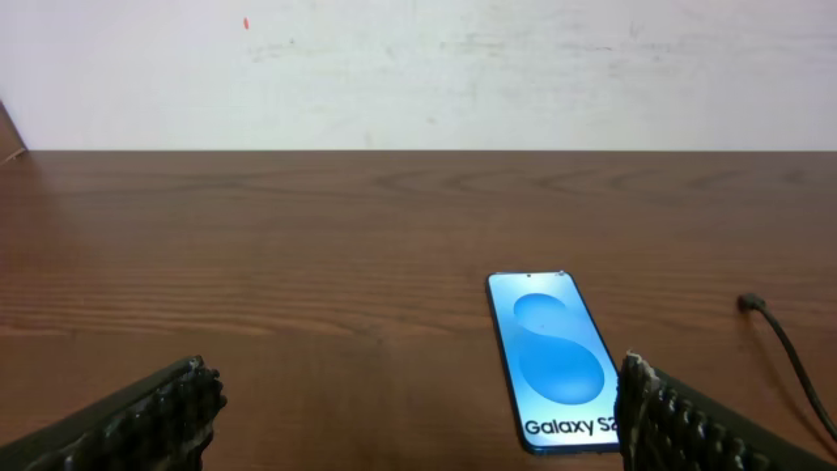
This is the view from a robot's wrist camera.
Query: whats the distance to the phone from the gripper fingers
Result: roughly 8.4 in
